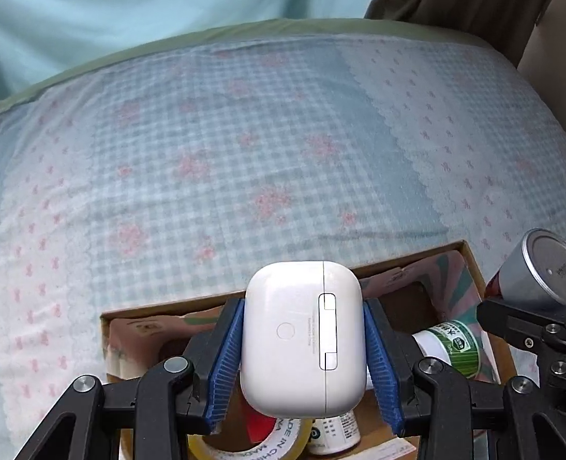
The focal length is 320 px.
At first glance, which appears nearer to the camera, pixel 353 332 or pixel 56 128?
pixel 353 332

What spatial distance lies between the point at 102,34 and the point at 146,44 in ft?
0.64

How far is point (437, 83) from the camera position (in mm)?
509

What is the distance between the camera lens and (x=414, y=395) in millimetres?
69

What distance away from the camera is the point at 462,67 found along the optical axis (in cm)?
53.6

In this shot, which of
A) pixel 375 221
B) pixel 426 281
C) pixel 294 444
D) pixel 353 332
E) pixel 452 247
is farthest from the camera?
pixel 375 221

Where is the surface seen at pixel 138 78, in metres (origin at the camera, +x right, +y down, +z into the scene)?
(-0.248, -0.254, 0.456)

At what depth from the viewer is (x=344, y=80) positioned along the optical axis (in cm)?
48.2

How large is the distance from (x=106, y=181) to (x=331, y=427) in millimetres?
376

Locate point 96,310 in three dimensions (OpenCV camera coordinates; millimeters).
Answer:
(-201, 85, 291)

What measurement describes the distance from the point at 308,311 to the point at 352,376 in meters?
0.03

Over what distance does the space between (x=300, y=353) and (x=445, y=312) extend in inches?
10.04

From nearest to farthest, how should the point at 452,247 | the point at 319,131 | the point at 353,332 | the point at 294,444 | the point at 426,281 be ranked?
the point at 353,332 → the point at 294,444 → the point at 452,247 → the point at 426,281 → the point at 319,131

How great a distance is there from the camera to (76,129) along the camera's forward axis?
15.79 inches

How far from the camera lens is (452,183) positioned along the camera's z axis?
40.0 centimetres

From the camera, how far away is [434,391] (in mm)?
66

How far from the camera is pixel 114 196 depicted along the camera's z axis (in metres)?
0.35

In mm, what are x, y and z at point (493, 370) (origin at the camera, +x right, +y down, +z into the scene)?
(185, 126, 216)

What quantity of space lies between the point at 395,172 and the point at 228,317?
0.35 metres

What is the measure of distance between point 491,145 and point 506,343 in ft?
1.25

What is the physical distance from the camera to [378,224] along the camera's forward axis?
0.36 meters

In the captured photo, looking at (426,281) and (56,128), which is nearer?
(426,281)
